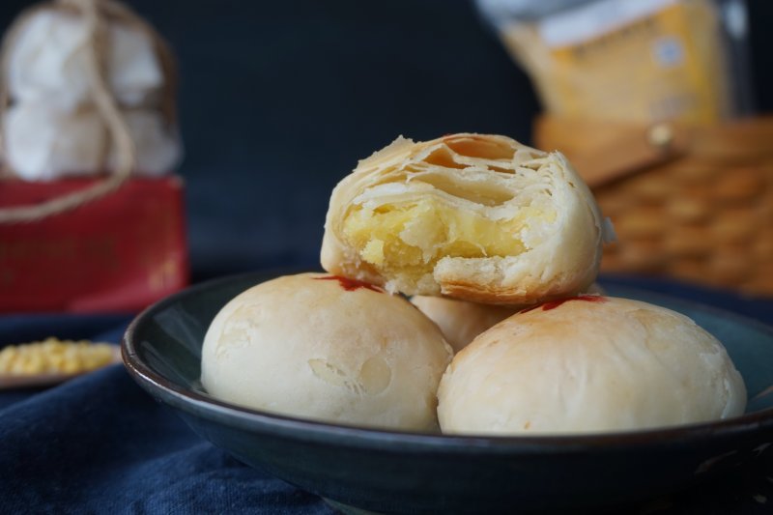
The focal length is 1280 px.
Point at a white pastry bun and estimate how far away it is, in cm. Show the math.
Pixel: (588, 371)
Edges: (441, 383), (733, 365)
Apparent size = sqrt((733 - 441)**2 + (383 - 365)**2) = 293 px
Physical size ~ 5.8 cm
Depth = focal length * physical size / apparent size = 1280 * 5.8 / 293 = 25.3 cm
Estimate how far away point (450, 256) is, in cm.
29.8
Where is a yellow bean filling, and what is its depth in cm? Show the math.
Pixel: (430, 235)
Edges: (345, 237), (550, 217)
Apparent size = sqrt((550 - 345)**2 + (237 - 217)**2) = 206 px
Physical size ~ 4.7 cm
Depth = focal length * physical size / apparent size = 1280 * 4.7 / 206 = 29.2 cm
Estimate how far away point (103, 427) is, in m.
0.325
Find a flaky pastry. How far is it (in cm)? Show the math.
Pixel: (466, 222)
Edges: (329, 214), (603, 230)
Apparent size = sqrt((603 - 329)**2 + (230 - 214)**2) = 274 px
Physical size ~ 6.3 cm
Depth = focal length * physical size / apparent size = 1280 * 6.3 / 274 = 29.4 cm
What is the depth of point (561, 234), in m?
0.281
